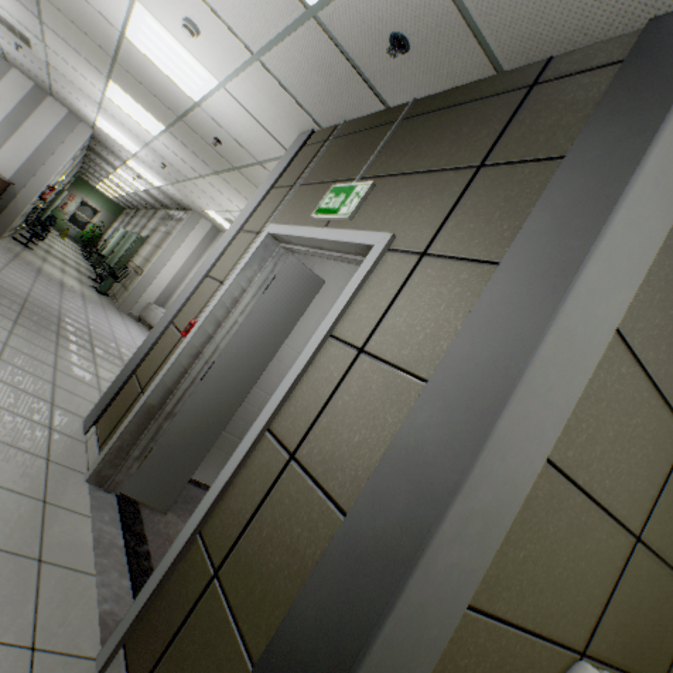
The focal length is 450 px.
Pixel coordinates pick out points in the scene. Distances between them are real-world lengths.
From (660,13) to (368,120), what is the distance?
6.43 ft

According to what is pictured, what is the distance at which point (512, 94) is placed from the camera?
2.11 m

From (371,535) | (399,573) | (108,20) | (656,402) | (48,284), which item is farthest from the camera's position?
(48,284)

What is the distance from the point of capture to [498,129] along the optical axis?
204 centimetres

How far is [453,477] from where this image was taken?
4.19 feet

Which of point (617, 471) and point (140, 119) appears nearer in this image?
point (617, 471)

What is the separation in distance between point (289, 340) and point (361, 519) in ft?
10.6

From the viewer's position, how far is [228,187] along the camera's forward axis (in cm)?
777

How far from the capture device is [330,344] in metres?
2.07

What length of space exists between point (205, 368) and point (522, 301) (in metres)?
2.48

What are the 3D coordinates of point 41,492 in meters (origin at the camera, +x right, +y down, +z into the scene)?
(-1.70, 0.88, 2.70)

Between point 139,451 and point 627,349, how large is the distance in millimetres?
2968

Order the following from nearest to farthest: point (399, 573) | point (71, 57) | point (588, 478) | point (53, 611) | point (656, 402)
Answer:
point (399, 573)
point (588, 478)
point (656, 402)
point (53, 611)
point (71, 57)

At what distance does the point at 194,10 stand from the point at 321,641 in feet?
13.8

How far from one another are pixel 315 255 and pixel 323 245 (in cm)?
25

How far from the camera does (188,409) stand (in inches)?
132

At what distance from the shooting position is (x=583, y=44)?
75.1 inches

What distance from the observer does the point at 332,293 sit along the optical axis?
4.67 metres

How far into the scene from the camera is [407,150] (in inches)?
101

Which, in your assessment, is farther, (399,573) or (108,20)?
(108,20)

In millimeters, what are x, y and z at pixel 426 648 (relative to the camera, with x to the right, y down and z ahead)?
(246, 843, 1329)

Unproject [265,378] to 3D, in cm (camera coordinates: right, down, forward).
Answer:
(-70, 39, 452)

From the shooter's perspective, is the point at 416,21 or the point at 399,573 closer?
the point at 399,573
